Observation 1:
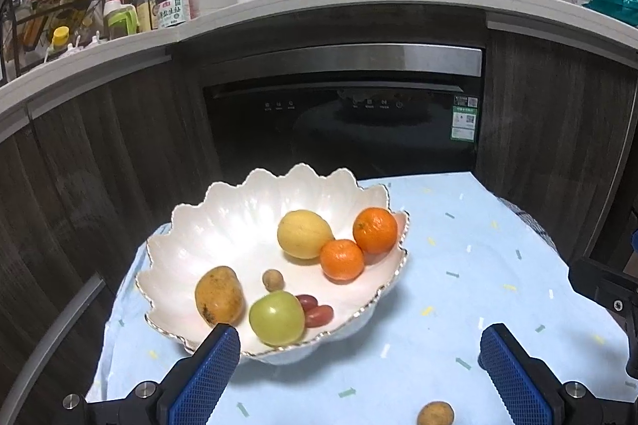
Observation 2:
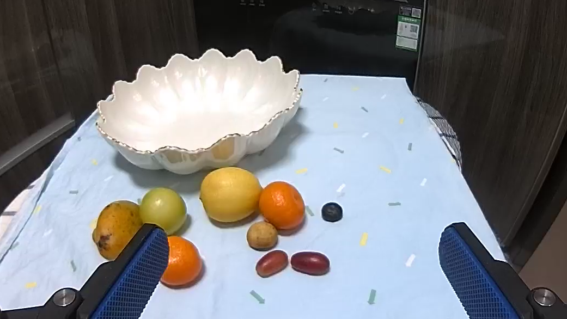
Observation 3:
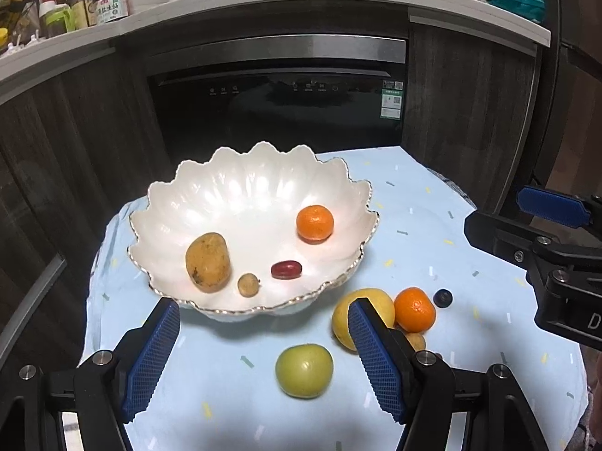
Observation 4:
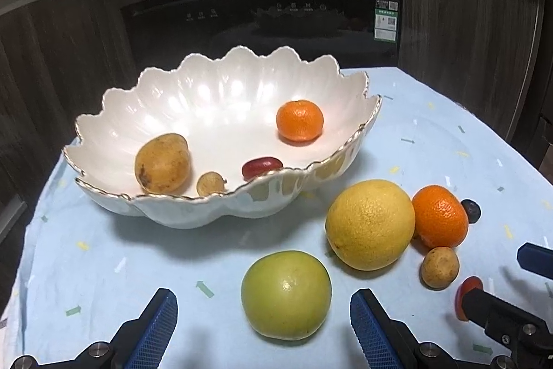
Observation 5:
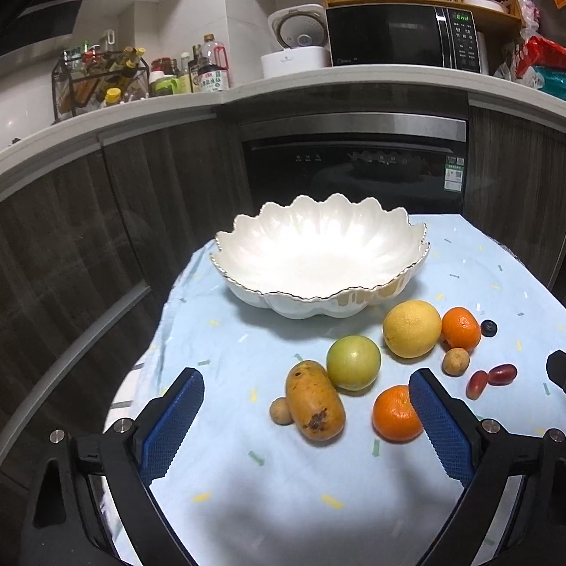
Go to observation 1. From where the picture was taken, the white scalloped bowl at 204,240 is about 34.0 centimeters away.
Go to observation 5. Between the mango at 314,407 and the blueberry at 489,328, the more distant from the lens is the blueberry.
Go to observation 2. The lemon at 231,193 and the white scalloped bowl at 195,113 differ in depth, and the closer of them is the lemon.
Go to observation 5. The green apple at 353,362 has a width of 4.6 centimeters.
